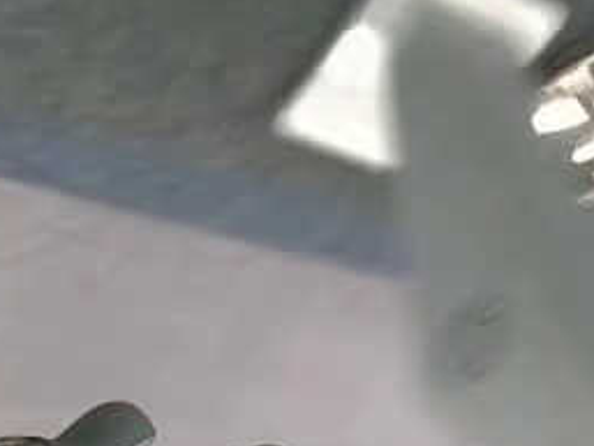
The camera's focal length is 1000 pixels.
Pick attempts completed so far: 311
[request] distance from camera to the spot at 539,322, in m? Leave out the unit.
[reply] 1.02
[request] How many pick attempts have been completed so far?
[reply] 311 pick attempts
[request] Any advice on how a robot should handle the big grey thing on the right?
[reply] It's too blurry to identify, so move back for a clearer view and approach it slowly before touching it.
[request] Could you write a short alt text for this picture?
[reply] Blurry close-up of a large grey shape in front of a pale surface with a bluish band and a dark area beyond it.
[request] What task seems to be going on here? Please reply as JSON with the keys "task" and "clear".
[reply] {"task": "unknown; the view is too blurred to tell", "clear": false}
